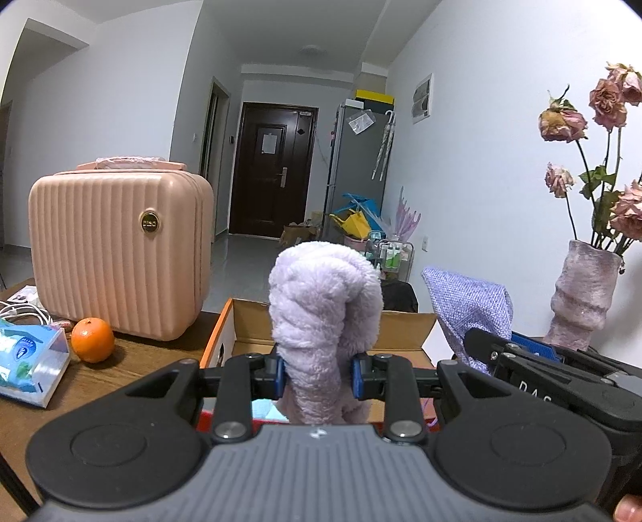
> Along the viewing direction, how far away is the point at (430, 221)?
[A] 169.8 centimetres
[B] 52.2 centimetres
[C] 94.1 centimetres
[A] 169.8 centimetres
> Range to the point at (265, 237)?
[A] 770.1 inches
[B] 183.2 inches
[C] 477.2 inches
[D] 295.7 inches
[B] 183.2 inches
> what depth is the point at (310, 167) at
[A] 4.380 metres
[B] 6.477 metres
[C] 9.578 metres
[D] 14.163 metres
[A] 4.380 metres
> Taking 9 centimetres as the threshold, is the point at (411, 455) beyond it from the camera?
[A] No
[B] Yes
[A] No
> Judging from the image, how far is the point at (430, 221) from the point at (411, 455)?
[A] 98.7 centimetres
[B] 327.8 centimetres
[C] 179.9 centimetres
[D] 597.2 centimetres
[C] 179.9 centimetres
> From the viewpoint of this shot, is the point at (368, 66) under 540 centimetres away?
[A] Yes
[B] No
[A] Yes
